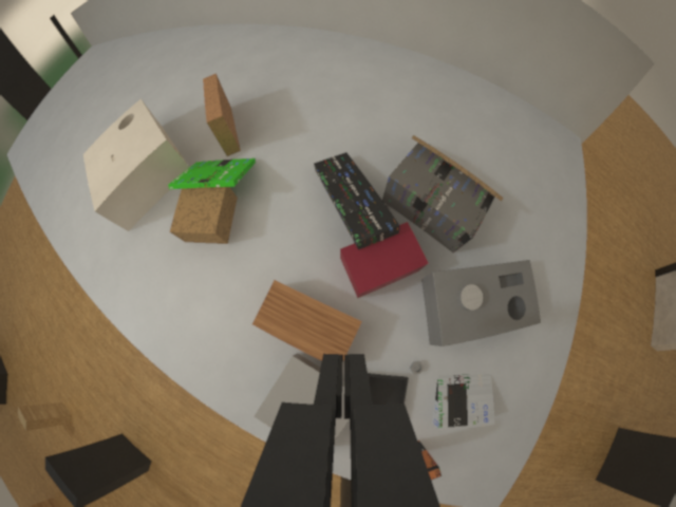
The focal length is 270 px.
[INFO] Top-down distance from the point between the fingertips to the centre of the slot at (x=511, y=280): 19.4 centimeters
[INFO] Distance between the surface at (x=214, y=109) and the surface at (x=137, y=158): 12.1 centimeters
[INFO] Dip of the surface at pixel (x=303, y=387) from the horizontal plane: 0 deg
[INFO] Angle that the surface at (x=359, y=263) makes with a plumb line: 90 deg
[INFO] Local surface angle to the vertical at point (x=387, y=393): 90 deg
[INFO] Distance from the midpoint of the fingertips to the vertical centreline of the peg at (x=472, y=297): 13.4 centimeters
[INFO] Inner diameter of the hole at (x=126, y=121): 3.4 centimeters
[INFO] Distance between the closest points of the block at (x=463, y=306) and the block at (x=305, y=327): 7.5 centimeters
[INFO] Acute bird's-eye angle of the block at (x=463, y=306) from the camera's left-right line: 5 deg
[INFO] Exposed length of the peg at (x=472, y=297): 0.9 centimeters
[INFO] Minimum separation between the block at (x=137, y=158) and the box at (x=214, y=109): 5.9 centimeters
